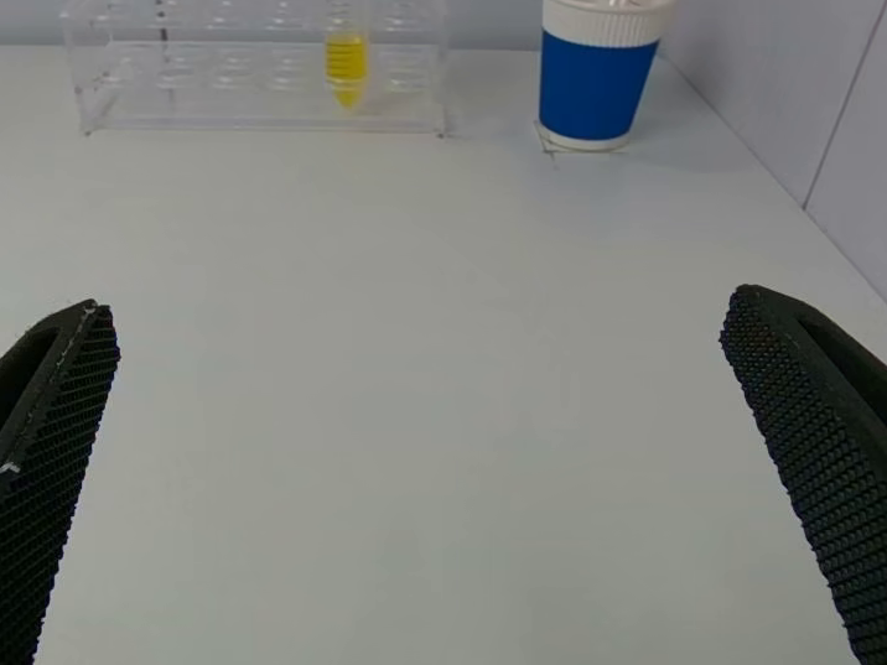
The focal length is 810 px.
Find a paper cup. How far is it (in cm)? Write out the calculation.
Position in the image: (602, 36)
Endpoints: (604, 149), (609, 4)
Span in the image = sqrt((609 - 604)^2 + (149 - 4)^2) = 145 px
Physical span ≈ 8.6 cm
Distance = focal length * physical span / span in the image = 810 * 8.6 / 145 = 48.0 cm
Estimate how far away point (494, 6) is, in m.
0.660
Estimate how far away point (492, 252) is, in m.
0.409
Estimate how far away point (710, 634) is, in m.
0.237
